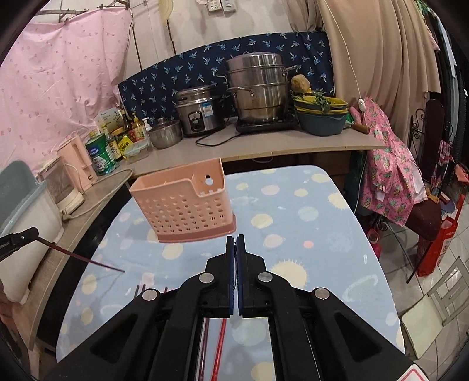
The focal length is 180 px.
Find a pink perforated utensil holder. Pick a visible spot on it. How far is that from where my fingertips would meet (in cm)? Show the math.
Where the fingertips would meet: at (237, 247), depth: about 12.9 cm
Pink perforated utensil holder: at (184, 202), depth: about 32.6 cm
Forward = object depth - fingertip depth = 32.6 - 12.9 = 19.7 cm
Right of the fingertips: about -9.5 cm
Down from the fingertips: about -2.6 cm
Total distance = sqrt(forward^2 + right^2 + down^2) = sqrt(19.7^2 + (-9.5)^2 + (-2.6)^2) = 22.0 cm
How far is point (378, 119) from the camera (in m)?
0.651
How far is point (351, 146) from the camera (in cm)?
56.0
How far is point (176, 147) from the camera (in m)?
0.853
